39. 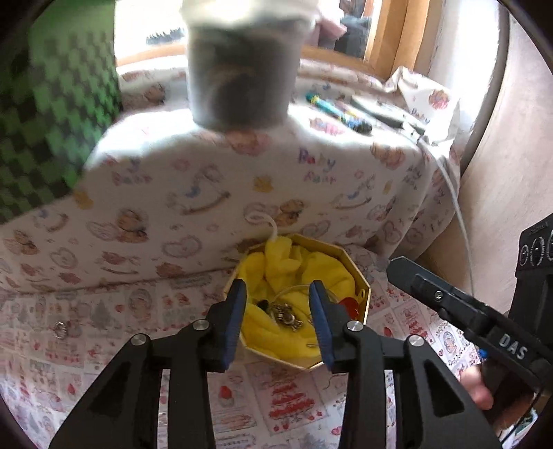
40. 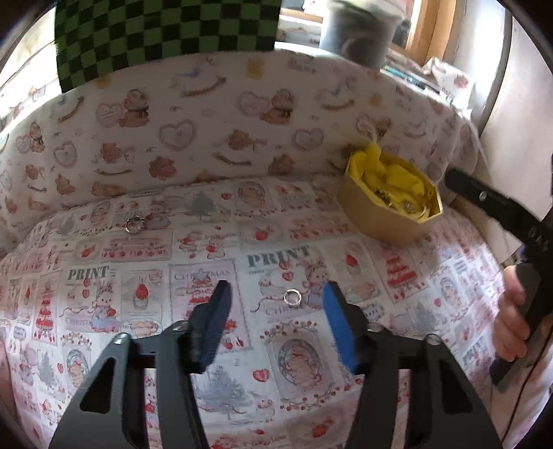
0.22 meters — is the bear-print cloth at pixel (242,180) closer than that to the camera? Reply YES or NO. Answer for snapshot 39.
YES

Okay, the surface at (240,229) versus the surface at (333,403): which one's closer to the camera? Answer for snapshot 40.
the surface at (333,403)

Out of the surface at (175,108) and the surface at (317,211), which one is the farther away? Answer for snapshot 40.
the surface at (317,211)

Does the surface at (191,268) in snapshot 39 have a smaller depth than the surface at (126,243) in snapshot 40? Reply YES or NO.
NO

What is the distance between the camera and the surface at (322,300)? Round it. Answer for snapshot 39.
about 0.10 meters

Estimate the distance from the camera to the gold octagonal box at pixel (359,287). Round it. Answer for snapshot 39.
about 0.18 meters

